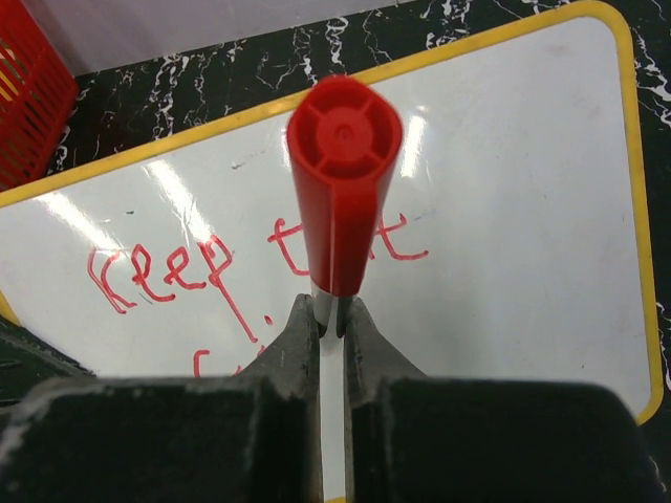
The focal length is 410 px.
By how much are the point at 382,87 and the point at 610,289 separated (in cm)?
14.4

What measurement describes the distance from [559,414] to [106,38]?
2.082 feet

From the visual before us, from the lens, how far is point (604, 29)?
163 mm

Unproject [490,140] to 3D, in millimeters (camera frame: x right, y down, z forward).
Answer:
(64, -49, 175)

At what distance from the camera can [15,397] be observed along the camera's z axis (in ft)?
0.627

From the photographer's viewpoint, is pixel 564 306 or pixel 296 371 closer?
pixel 296 371

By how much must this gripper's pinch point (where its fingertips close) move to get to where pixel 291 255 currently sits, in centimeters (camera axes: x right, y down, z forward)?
(-2.0, -2.0, 3.8)

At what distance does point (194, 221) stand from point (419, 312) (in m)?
0.112

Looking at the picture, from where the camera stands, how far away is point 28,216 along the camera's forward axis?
179mm

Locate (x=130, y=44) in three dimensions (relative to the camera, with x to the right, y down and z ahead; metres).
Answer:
(-0.266, -0.269, 0.516)

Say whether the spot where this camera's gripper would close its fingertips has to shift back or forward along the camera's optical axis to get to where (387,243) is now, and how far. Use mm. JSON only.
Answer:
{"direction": "forward", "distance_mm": 38}

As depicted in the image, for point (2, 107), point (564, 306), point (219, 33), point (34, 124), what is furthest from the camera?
point (219, 33)

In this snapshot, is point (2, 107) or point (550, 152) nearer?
point (550, 152)

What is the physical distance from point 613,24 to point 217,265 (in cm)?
19.3

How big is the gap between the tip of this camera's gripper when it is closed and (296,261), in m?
0.046

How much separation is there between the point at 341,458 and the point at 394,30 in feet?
1.453

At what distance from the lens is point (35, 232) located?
0.594 feet

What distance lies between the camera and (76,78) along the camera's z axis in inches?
21.47

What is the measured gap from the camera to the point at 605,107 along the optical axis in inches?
6.76

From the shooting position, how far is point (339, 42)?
47.3 centimetres

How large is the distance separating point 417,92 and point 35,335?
0.209m

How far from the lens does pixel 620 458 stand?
1.19 inches

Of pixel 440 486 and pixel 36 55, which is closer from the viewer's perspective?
pixel 440 486

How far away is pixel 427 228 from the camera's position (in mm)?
185

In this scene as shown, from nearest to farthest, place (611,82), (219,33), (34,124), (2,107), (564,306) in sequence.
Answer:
1. (611,82)
2. (564,306)
3. (2,107)
4. (34,124)
5. (219,33)

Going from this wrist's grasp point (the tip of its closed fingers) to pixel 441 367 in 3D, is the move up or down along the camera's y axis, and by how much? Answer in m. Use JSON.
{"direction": "down", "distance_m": 0.036}

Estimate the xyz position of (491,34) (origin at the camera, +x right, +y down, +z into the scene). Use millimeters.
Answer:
(61, -89, 163)
